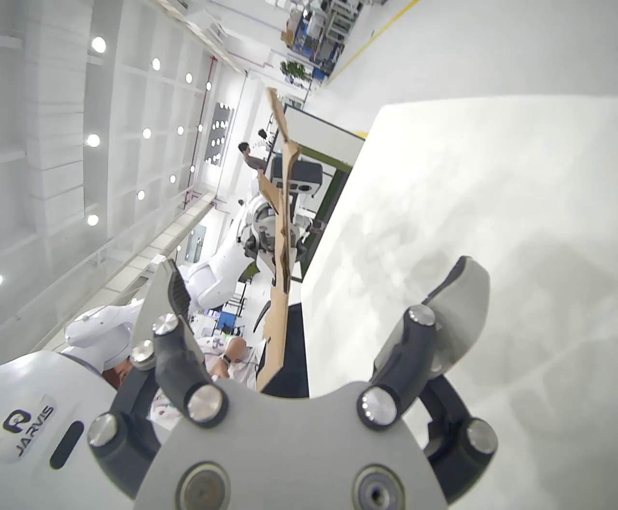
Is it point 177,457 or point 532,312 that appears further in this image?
point 532,312

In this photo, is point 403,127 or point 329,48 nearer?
point 403,127

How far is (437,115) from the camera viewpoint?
13.53 inches

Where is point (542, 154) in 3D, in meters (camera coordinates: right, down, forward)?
(0.203, -0.075, 0.184)

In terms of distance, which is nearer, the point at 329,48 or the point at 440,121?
the point at 440,121

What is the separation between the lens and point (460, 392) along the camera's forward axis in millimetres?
194

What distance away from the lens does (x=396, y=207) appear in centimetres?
37.9

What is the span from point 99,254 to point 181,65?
4126 mm

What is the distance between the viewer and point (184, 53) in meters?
4.435

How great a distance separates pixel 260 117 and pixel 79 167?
370.0cm

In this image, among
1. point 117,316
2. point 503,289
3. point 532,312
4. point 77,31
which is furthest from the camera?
point 77,31

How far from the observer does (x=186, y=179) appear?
580.0cm

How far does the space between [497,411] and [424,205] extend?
0.240 meters

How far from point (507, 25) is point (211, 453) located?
5.779 feet

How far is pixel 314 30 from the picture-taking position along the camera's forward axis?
3.864 m

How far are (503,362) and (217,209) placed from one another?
20.039 feet

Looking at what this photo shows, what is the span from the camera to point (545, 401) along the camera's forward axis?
135mm

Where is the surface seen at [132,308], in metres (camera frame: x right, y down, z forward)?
(-0.441, 0.168, 0.548)

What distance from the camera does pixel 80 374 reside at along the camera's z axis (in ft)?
1.225

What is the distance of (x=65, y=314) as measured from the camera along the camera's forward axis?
143.52 inches

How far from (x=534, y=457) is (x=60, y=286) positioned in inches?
216.55

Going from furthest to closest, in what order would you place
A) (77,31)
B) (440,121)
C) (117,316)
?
(77,31) > (117,316) > (440,121)

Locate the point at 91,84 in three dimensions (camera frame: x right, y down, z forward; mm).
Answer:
(-3386, -2443, 3226)
